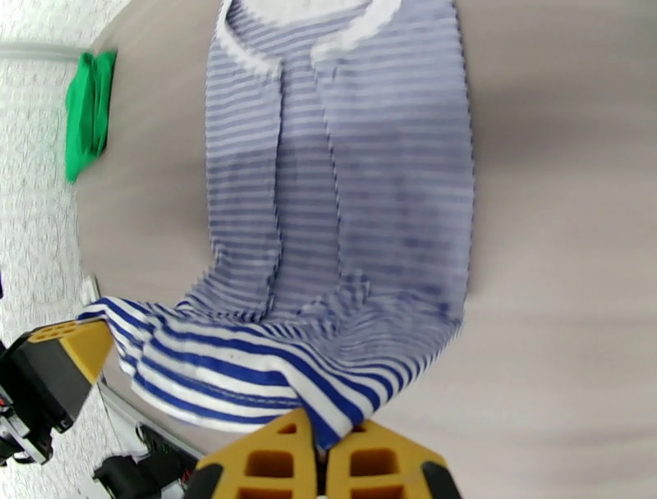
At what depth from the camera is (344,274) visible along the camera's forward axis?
23.8cm

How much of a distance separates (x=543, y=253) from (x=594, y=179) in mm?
58

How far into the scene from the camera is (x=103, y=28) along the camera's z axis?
0.449 m

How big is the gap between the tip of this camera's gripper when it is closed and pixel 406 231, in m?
0.147

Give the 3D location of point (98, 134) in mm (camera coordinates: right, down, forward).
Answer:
(-349, -181, 410)

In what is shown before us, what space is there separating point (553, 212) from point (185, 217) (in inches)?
12.49

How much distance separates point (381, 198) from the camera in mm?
220

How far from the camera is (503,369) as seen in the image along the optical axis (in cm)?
19.3

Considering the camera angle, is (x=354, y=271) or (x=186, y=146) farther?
(x=186, y=146)

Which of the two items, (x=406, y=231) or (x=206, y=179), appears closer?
(x=406, y=231)

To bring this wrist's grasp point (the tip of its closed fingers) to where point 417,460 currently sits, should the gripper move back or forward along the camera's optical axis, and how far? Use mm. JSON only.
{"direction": "back", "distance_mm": 28}

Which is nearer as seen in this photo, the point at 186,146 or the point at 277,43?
the point at 277,43

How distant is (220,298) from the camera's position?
270 millimetres

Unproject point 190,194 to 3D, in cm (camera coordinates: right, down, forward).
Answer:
(-13.5, -5.7, 31.7)

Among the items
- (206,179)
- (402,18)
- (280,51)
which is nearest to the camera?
(402,18)

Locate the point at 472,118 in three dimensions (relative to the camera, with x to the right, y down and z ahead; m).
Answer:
(0.088, -0.082, 0.185)

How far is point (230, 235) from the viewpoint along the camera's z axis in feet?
0.954

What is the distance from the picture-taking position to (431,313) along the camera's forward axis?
0.198 metres

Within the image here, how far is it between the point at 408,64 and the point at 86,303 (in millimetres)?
598

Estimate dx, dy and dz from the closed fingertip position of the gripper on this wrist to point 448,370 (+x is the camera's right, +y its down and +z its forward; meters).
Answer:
(0.079, 0.030, 0.124)

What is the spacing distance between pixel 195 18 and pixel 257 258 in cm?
28.3

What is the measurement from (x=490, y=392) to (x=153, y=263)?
0.366 m

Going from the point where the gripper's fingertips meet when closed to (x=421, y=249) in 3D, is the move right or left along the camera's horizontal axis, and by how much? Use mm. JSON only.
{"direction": "right", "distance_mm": 56}

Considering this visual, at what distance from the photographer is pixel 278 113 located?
0.253 m

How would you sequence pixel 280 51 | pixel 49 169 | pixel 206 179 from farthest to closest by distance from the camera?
pixel 49 169 > pixel 206 179 > pixel 280 51

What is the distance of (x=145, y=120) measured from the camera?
35.2 cm

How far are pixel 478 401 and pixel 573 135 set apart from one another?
0.601 feet
